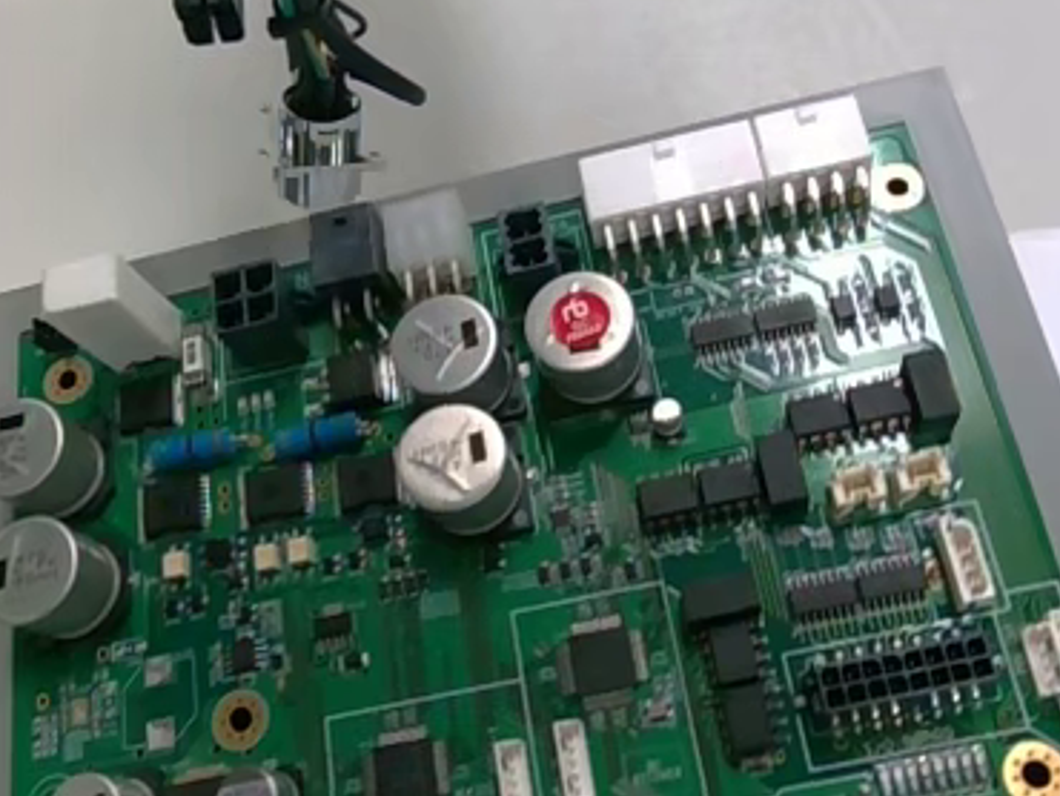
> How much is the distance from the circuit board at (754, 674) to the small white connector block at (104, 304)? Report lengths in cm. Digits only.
12.0
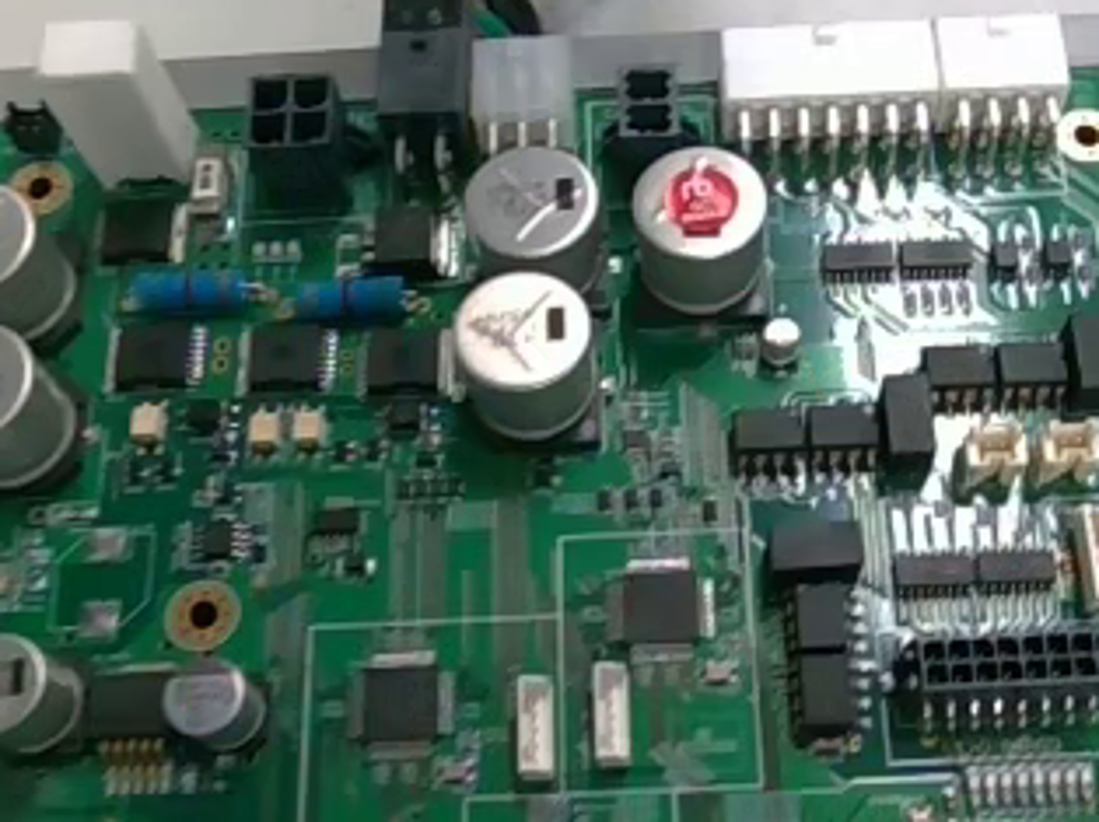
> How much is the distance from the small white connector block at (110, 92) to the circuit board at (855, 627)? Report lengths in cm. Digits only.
12.1
